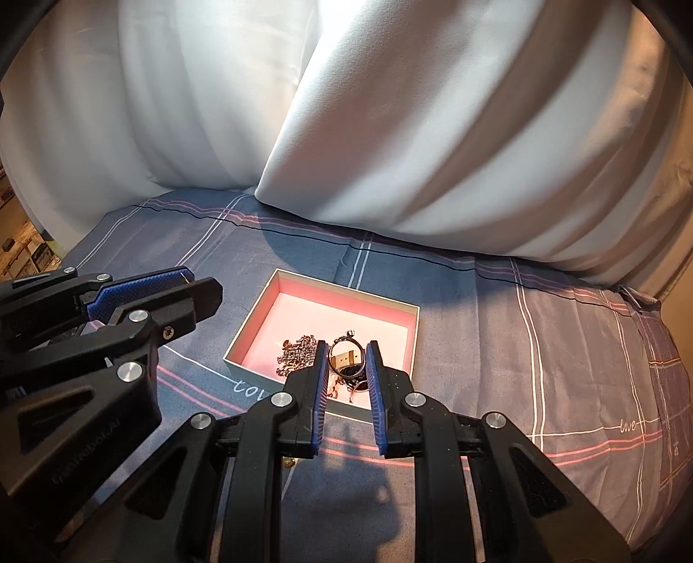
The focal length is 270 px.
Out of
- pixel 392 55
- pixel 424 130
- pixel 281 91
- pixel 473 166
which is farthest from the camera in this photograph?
pixel 281 91

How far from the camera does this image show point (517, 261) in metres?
0.478

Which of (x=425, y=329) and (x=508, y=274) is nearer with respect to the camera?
(x=425, y=329)

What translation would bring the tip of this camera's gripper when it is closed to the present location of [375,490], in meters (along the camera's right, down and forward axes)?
(0.031, 0.183, 0.084)

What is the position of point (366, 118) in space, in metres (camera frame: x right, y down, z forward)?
(0.022, -0.164, 0.234)

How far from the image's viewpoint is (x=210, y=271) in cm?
41.6

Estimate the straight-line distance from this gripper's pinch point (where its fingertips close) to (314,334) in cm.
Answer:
23.0

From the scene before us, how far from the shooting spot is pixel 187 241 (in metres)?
0.467

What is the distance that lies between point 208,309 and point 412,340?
10.19 inches

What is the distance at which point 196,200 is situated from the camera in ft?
1.853

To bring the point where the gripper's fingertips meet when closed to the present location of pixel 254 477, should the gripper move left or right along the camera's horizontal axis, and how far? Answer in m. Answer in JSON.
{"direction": "left", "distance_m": 0.023}

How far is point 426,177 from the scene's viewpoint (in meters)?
0.293

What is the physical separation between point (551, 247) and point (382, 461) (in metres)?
0.452

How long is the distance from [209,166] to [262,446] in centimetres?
59.3

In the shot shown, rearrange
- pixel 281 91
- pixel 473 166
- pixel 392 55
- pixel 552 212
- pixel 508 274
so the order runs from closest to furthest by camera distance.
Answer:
pixel 392 55, pixel 473 166, pixel 552 212, pixel 281 91, pixel 508 274

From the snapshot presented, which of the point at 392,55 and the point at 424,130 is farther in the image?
the point at 424,130

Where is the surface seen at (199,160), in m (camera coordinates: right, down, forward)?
(-0.315, -0.259, 0.476)

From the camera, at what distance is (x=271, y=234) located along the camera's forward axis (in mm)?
491

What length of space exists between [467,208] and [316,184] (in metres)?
0.212

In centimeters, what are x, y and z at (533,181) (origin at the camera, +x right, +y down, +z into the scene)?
(25.1, -13.2, 27.2)

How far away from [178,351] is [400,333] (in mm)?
312

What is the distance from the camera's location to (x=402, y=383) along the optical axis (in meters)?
0.093

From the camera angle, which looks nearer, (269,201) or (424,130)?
(424,130)

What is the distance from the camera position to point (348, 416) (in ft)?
0.897

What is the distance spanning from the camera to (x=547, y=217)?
33.0 centimetres

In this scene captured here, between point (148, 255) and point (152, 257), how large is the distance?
15 millimetres

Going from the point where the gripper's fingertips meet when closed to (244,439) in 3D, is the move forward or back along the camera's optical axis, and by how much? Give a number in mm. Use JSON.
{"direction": "back", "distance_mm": 70}
